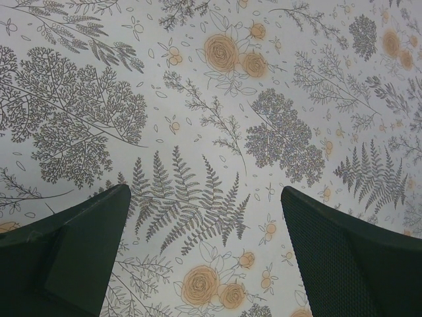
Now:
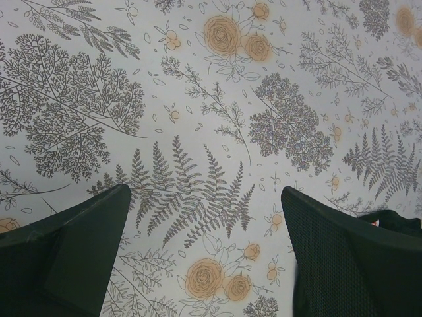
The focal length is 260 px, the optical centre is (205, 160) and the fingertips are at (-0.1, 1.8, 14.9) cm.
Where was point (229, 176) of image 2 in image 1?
[225, 185]
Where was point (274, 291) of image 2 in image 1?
[268, 299]
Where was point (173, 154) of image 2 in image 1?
[172, 163]
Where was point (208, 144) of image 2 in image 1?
[206, 154]
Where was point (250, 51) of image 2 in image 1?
[248, 68]
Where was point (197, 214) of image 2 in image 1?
[194, 222]
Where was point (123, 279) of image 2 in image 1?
[121, 284]
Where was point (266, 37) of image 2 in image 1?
[262, 55]
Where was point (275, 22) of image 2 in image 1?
[271, 42]
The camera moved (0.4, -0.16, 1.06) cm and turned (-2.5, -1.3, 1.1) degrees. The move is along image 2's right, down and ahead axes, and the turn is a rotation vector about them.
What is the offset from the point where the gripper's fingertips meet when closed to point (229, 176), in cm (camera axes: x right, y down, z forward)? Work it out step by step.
In image 1: (225, 185)
Lens distortion: small
With the camera's turn undone = (225, 185) rotated by (2.5, 1.3, -1.1) degrees = (231, 173)
Disparity in y = 173 - 176 = -3 px, too small to triangulate
Depth ≈ 25.8 cm
Right of the camera = (x - centre x) * depth / focal length = (229 - 205) * 25.8 / 260 = 2.4 cm
Down from the camera = (y - centre y) * depth / focal length = (176 - 160) * 25.8 / 260 = 1.6 cm
Offset = (right, down, depth) - fingertips = (2.4, 1.6, 25.8) - (-0.1, 1.8, 14.9) = (2.5, -0.2, 10.9) cm
If I closed now, would that point be between the fingertips? no
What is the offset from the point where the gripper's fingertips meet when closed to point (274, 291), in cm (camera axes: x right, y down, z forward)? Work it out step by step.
In image 1: (268, 299)
Lens distortion: small
With the camera's turn undone = (268, 299) rotated by (2.5, 1.3, -1.1) degrees = (275, 284)
Disparity in y = 284 - 291 = -7 px, too small to triangulate
Depth ≈ 28.3 cm
Right of the camera ≈ 7.6 cm
Down from the camera ≈ 14.4 cm
Offset = (right, down, depth) - fingertips = (7.6, 14.4, 28.3) - (-0.1, 1.8, 14.9) = (7.7, 12.6, 13.4) cm
If I closed now, would that point be between the fingertips? no
